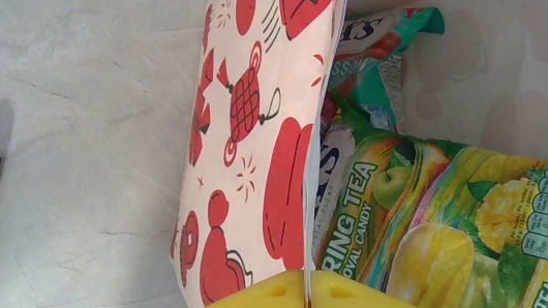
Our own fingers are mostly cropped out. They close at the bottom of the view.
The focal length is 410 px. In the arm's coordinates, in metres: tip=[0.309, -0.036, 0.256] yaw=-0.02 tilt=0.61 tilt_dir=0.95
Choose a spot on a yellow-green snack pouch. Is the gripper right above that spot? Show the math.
Yellow-green snack pouch: pixel (466, 243)
Spot straight below the gripper: (276, 267)
Gap right in the picture: about 0.082 m
Gap up in the picture: about -0.002 m
Picture right, in the arm's axes = (cos(yaw), sin(yaw)) = (cos(-0.02), sin(-0.02)) = (1.000, -0.020)
Picture up, in the arm's axes = (-sin(yaw), cos(yaw)) = (0.020, 1.000)
Move = gap right * picture right + gap up * picture up = 0.082 * (1.000, -0.020) + (-0.002) * (0.020, 1.000) = (0.082, -0.004) m
Goal = tip + move = (0.309, -0.036) + (0.082, -0.004) = (0.391, -0.040) m
Distance to move = sqrt(0.082^2 + (-0.004)^2) = 0.082 m
Lined up (within 0.02 m)? 0.082 >= 0.02, so no
